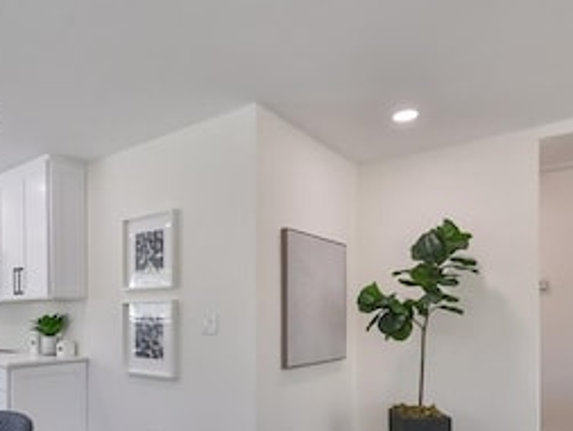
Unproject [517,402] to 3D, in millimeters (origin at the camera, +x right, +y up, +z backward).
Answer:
(1504, -1283, -3290)

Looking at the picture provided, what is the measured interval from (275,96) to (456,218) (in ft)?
5.46

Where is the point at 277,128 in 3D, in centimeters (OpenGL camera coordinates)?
(-10, 49, -319)

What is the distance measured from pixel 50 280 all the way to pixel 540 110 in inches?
135

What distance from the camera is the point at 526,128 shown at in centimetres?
361

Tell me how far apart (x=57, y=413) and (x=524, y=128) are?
381 cm

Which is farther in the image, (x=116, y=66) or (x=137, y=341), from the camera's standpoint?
(x=137, y=341)

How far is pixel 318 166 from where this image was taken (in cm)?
363

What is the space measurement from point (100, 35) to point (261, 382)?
1951 millimetres

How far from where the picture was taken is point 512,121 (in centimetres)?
348

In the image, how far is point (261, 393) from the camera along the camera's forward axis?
2.71 m

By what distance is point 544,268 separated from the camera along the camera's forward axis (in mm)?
4312

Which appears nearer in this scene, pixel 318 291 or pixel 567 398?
pixel 318 291

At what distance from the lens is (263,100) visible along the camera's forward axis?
299cm

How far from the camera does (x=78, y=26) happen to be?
7.11 ft

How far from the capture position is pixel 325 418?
336 cm

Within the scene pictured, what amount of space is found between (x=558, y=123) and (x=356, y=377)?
2.19 meters

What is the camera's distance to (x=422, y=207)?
3887 millimetres

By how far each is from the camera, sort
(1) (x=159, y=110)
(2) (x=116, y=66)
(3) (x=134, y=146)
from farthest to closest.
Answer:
(3) (x=134, y=146), (1) (x=159, y=110), (2) (x=116, y=66)

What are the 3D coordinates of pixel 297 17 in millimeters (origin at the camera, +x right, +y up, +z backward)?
(11, 778, -2238)

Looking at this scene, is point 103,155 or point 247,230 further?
point 103,155

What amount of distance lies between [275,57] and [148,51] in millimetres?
603

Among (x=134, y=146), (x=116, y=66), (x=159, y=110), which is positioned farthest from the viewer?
(x=134, y=146)
